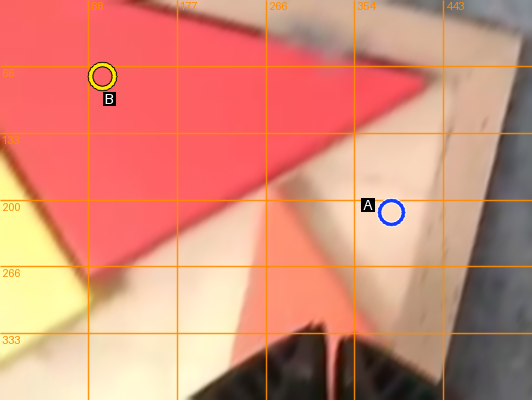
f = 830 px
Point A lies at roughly 15 cm from the camera.
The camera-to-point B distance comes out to 16 cm.
